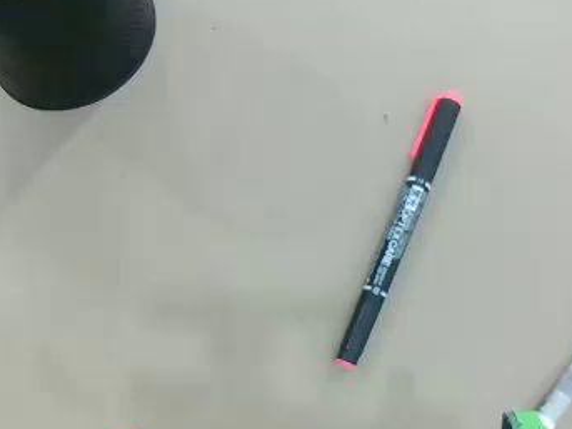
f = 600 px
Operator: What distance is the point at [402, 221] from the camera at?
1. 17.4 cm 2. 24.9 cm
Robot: 2
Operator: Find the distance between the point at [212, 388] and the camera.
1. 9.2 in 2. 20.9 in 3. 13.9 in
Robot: 1
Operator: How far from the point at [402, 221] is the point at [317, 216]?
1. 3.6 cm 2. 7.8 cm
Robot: 1
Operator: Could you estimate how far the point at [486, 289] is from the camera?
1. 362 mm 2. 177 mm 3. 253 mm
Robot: 3
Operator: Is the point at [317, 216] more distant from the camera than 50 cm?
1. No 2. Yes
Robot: 1
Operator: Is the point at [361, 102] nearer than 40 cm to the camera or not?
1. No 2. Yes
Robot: 2
